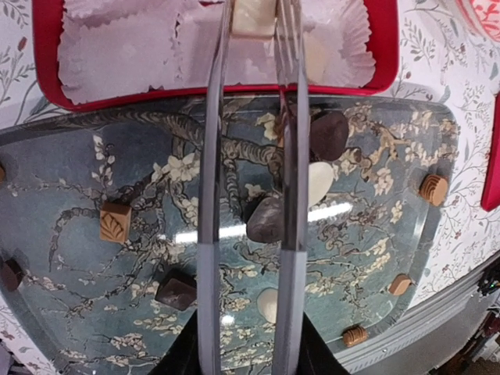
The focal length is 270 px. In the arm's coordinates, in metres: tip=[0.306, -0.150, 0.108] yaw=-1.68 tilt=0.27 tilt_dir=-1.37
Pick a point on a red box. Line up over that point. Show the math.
Red box: pixel (48, 11)
Where the gripper would land: (212, 207)
Offset right in the image: about -0.084 m
Offset up in the image: about 0.130 m
Image right, in the arm's axes = (cos(yaw), sin(yaw)) = (cos(-1.68), sin(-1.68)) = (-0.109, -0.994)
Image up, in the arm's axes = (-sin(yaw), cos(yaw)) = (0.994, -0.109)
Move = offset right * image right + offset up * image up = -0.084 * (-0.109, -0.994) + 0.130 * (0.994, -0.109) = (0.138, 0.069) m
Goal = tip + move = (0.306, -0.150) + (0.138, 0.069) = (0.444, -0.081) m
Distance to move = sqrt(0.138^2 + 0.069^2) = 0.154 m
Lined up before moving (within 0.02 m)? 0.154 >= 0.02, so no
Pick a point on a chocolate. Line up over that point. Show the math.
Chocolate: pixel (329, 136)
Where the gripper would land: (212, 207)
Offset right in the image: about 0.076 m
Offset up in the image: about 0.051 m
Image right, in the arm's axes = (cos(yaw), sin(yaw)) = (cos(-1.68), sin(-1.68)) = (-0.109, -0.994)
Image up, in the arm's axes = (-sin(yaw), cos(yaw)) = (0.994, -0.109)
Move = offset right * image right + offset up * image up = 0.076 * (-0.109, -0.994) + 0.051 * (0.994, -0.109) = (0.042, -0.081) m
Goal = tip + move = (0.306, -0.150) + (0.042, -0.081) = (0.348, -0.231) m
Distance to move = sqrt(0.042^2 + (-0.081)^2) = 0.091 m
Lined up before moving (within 0.02 m)? 0.091 >= 0.02, so no
